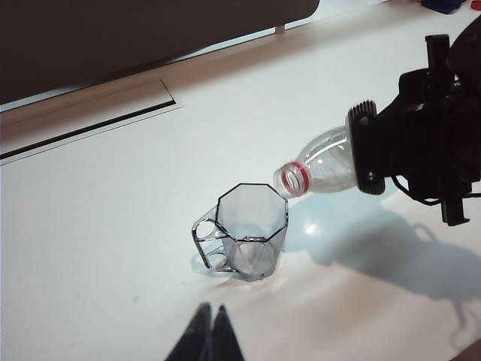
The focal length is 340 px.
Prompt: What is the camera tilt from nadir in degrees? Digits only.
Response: 41

